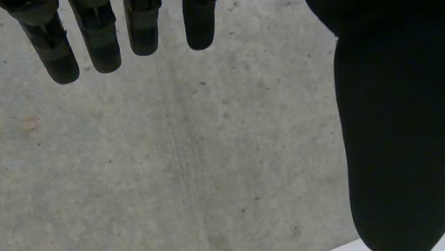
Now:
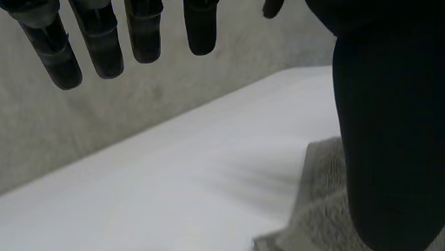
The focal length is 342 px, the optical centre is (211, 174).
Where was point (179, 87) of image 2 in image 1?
[318, 226]
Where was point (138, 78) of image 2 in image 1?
[278, 215]
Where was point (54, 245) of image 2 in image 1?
out of view
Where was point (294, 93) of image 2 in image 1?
out of view
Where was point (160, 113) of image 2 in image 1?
out of view
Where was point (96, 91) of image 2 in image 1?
[236, 228]
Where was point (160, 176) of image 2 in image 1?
out of view
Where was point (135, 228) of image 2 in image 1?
out of view
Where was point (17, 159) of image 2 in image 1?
out of view
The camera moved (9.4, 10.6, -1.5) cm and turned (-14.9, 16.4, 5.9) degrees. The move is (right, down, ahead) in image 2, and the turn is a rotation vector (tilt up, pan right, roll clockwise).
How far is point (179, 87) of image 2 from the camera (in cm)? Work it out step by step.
In image 1: (318, 226)
Lens distortion: small
Corrected for the turn = (318, 226) rotated by (14.9, -16.4, -5.9) degrees = (216, 130)
Disparity in y = 130 − 87 = 43 px
Pixels from centre = 130 − 174 = -44 px
Depth = (focal length × move down − pixels from centre × move ahead) / disparity = (342 × 10.6 − (-44) × (-1.5)) / 43 = (3625.2 − 66) / 43 = 3559.2 / 43 = 82.8 cm
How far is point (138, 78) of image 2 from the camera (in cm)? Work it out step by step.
In image 1: (278, 215)
Lens distortion: small
Corrected for the turn = (278, 215) rotated by (14.9, -16.4, -5.9) degrees = (178, 123)
Disparity in y = 123 − 78 = 45 px
Pixels from centre = 123 − 174 = -51 px
Depth = (focal length × move down − pixels from centre × move ahead) / disparity = (342 × 10.6 − (-51) × (-1.5)) / 45 = (3625.2 − 76.5) / 45 = 3548.7 / 45 = 78.9 cm
